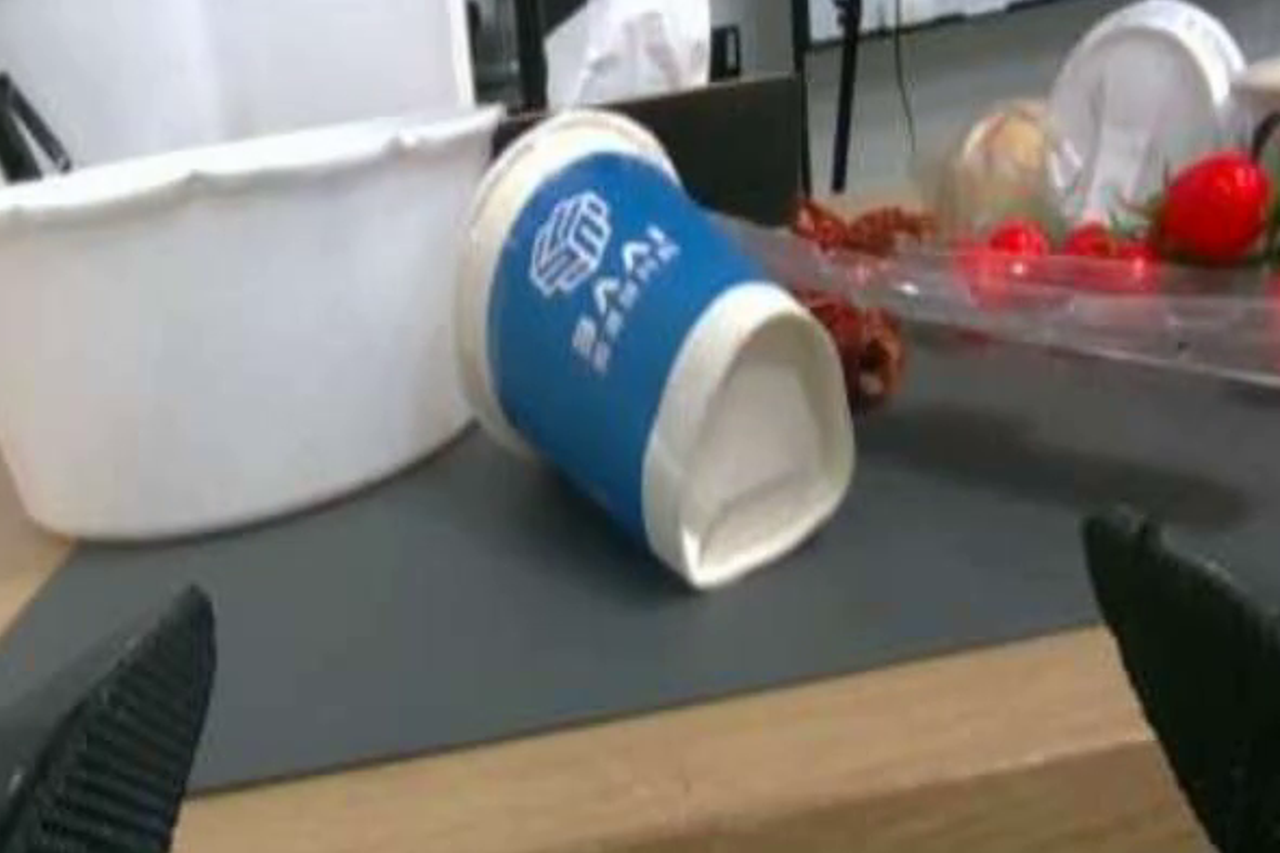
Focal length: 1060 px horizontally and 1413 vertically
The estimated width of the blue paper cup is 7.7 cm.
Physically, the blue paper cup is about 12.7 cm in length.
